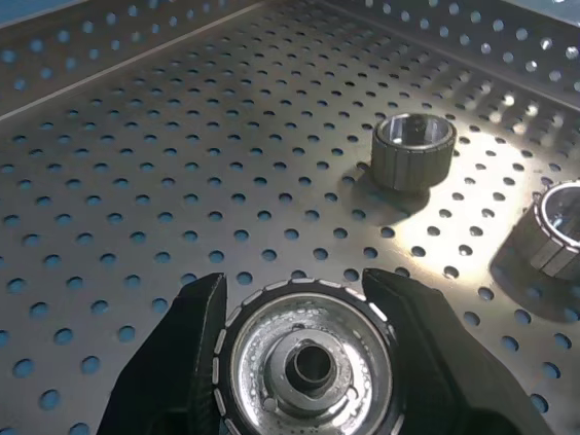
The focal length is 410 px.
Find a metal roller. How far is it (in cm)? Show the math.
Location: (411, 143)
Edge pixels: (373, 150), (452, 154)
Span in pixels = sqrt((452 - 373)^2 + (154 - 150)^2) = 79 px
True span: about 3.4 cm
Distance from the camera = focal length * true span / span in pixels = 410 * 3.4 / 79 = 17.6 cm
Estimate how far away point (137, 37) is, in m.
0.244
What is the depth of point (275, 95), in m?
0.230
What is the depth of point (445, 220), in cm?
18.3
